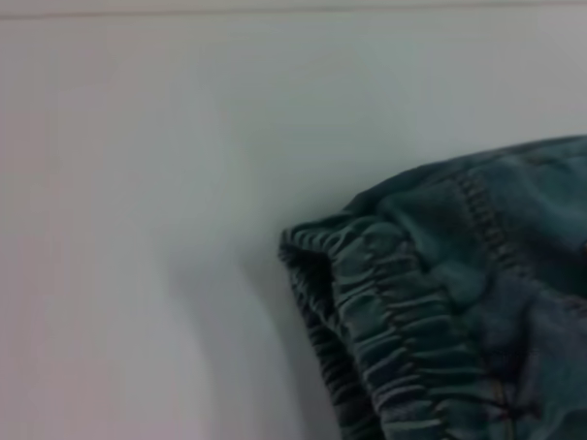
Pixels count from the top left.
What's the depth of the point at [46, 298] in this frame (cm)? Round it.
23
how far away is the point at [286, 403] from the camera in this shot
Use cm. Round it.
23
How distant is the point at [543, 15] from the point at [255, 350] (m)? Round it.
0.35
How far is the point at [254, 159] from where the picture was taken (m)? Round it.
0.30
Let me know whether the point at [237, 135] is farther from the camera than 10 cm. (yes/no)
yes
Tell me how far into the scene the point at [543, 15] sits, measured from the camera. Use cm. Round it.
45
